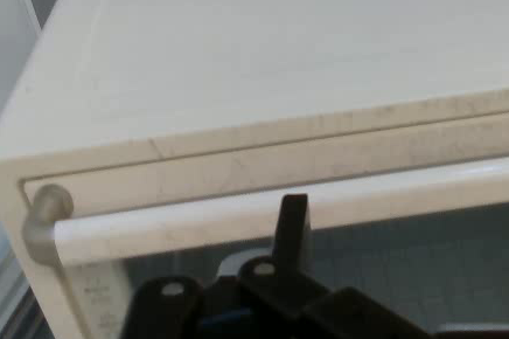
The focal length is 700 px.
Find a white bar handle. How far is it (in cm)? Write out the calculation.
Position in the image: (148, 230)
Edge pixels: (368, 176), (374, 220)
Apparent size = √((374 - 368)² + (220 - 176)²) = 44 px
Actual size ≈ 2.4 cm
Distance from the camera = focal length · actual size / apparent size = 700 · 2.4 / 44 = 38.2 cm
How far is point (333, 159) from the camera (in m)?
0.422
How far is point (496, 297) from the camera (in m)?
0.563
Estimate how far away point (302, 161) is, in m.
0.421
